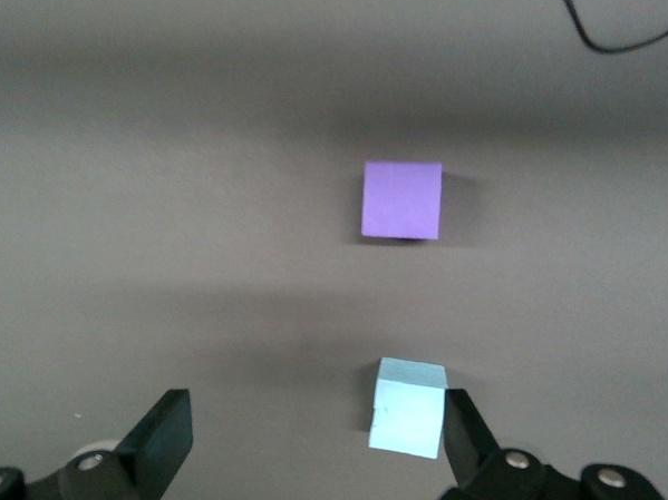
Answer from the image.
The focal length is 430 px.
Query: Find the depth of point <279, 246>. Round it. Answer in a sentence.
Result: The depth is 42 centimetres.
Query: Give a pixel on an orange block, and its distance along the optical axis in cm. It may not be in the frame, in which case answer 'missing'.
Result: missing
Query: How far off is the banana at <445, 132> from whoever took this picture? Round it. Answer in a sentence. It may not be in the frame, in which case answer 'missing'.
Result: missing
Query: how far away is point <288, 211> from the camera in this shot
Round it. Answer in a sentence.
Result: That's 42 centimetres.
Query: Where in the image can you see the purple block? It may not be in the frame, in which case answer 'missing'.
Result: <402, 201>
